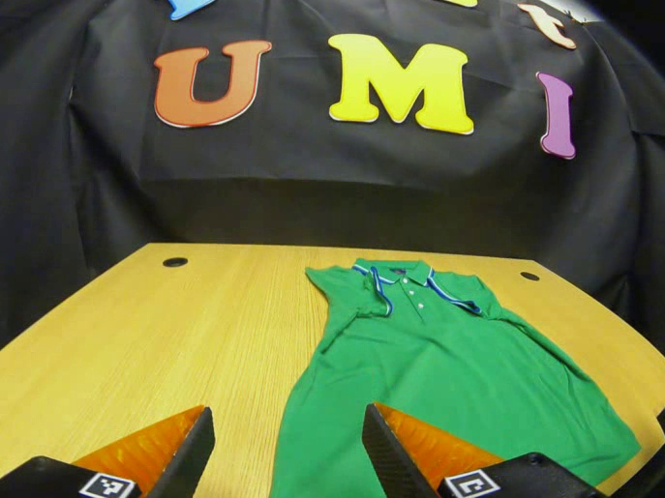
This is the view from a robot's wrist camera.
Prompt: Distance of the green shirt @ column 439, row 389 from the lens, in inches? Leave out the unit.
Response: 10.7

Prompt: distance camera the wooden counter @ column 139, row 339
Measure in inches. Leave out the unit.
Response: 12.1

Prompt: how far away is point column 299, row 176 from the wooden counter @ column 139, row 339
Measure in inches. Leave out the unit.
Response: 20.1

